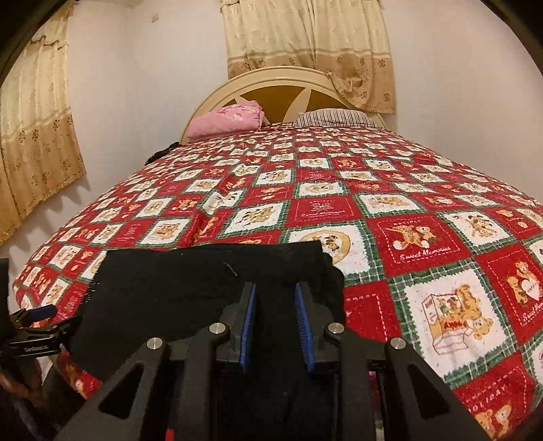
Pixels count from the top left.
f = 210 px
the black pants at 190,288 camera distance - 15.4 cm
farther one between the cream headboard at 282,78 and the spot at pixel 393,251 - the cream headboard at 282,78
estimated depth of the spot at pixel 276,207 - 30.7 cm
depth of the spot at pixel 409,94 - 132.9 cm
